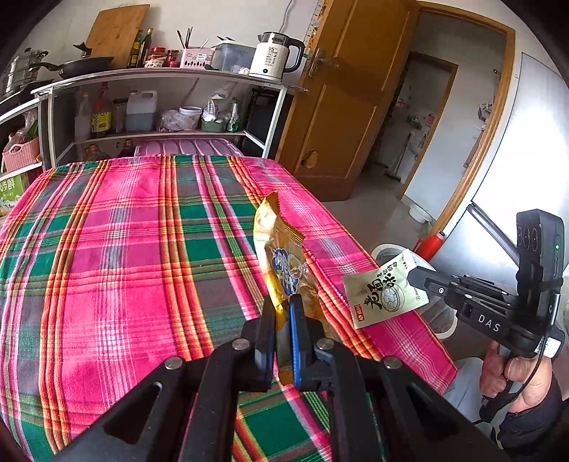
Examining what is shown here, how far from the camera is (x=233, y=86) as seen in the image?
34.21 inches

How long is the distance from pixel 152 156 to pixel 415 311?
0.535 m

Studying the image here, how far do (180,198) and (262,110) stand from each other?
101.6 centimetres

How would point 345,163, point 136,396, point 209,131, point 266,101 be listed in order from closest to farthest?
point 136,396, point 209,131, point 266,101, point 345,163

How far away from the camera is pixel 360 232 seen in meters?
1.442

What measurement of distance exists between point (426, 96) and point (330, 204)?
269.0cm

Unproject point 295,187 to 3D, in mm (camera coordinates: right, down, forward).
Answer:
(29, -114, 425)

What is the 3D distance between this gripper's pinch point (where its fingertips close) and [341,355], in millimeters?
67

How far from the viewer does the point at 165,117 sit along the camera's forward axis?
0.853 metres

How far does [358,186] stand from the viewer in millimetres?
2170

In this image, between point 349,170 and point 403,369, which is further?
point 349,170

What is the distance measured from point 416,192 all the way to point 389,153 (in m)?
1.185

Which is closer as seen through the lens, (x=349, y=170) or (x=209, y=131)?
(x=209, y=131)

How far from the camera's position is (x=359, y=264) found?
29.2 centimetres

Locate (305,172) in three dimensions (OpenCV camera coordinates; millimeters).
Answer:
(152, -451, 1308)

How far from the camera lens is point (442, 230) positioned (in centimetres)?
107.4

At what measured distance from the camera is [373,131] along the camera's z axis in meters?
1.342

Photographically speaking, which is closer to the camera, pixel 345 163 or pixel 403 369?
pixel 403 369

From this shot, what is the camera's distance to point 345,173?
151.5 centimetres

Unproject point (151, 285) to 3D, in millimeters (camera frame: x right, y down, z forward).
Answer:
(-122, 38, 178)

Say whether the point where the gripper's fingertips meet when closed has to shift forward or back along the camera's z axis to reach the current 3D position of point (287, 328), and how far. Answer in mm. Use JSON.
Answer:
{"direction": "back", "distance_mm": 33}

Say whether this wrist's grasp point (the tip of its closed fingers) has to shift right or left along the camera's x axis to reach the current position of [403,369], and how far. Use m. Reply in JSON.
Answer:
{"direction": "right", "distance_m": 0.041}

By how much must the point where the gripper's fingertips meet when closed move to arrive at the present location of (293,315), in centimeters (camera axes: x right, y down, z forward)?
(0.6, -0.3, -3.5)

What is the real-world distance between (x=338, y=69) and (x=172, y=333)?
130.3 cm

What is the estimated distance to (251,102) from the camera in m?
1.094

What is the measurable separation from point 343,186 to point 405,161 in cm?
247.2

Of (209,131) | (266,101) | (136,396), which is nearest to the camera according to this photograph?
(136,396)
